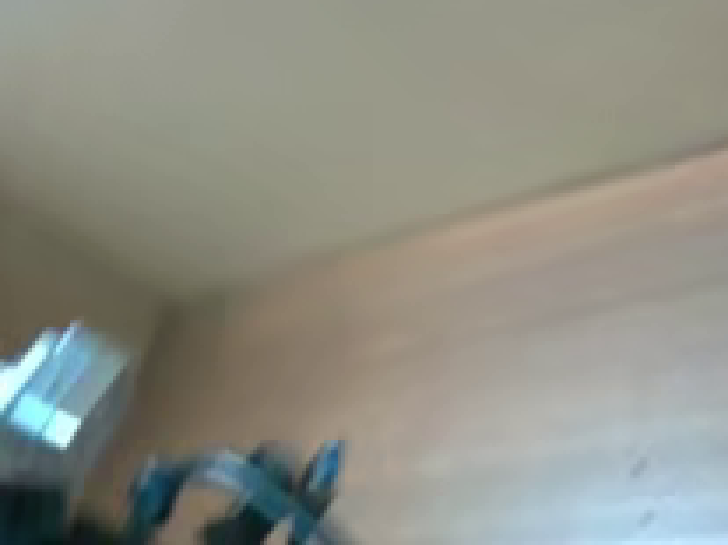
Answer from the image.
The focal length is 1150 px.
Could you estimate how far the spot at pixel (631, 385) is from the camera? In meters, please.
0.606m from the camera.
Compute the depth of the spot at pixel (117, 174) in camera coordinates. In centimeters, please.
Close to 91.9cm.
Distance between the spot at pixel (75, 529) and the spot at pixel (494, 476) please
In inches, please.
My estimate is 13.7in.
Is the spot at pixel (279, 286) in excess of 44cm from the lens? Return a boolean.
True
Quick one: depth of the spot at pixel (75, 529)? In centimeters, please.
Depth: 34.5cm.
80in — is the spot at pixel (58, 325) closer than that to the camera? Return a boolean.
True
